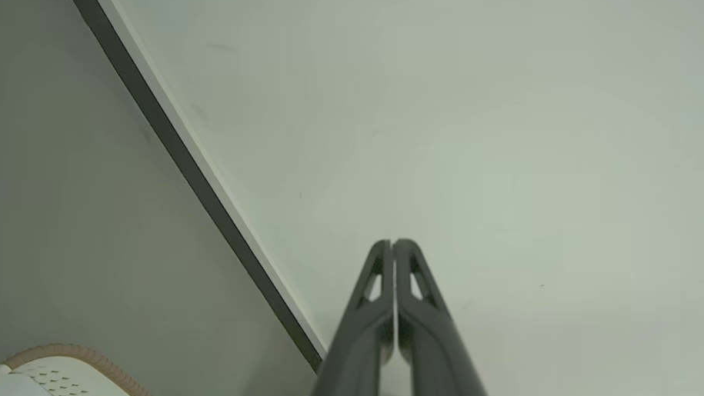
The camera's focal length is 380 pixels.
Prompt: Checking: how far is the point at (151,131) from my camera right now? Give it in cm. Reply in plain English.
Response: It's roughly 69.8cm from the lens.

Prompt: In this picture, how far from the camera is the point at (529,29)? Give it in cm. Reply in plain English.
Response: Roughly 52.1cm from the viewpoint.

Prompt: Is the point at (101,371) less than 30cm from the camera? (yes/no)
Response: No.

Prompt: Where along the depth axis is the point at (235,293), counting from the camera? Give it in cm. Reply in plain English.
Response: Around 77.8cm.

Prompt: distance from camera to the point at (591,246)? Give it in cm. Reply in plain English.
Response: I'd say 65.5cm.

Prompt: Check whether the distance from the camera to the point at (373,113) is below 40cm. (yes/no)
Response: No.

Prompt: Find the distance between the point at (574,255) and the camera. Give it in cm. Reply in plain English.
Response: The point at (574,255) sits about 67.1cm away.

